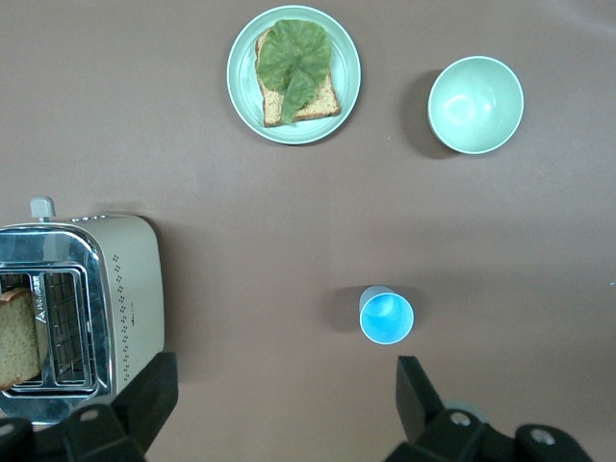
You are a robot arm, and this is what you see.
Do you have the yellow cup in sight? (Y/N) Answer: N
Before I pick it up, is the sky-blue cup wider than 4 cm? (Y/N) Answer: Y
